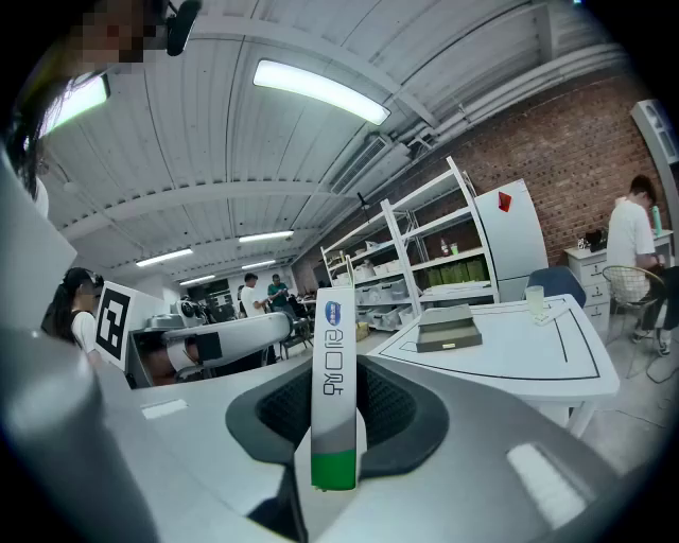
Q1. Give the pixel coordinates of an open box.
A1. (449, 331)

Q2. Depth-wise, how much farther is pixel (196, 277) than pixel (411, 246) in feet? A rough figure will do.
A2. ~6 ft

